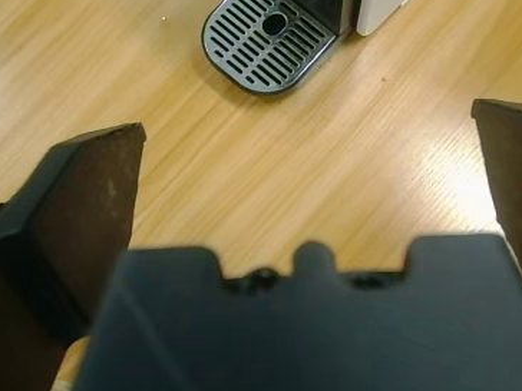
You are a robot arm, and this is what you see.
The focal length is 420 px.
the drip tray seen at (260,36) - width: 3 in
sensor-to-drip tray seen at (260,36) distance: 12 in
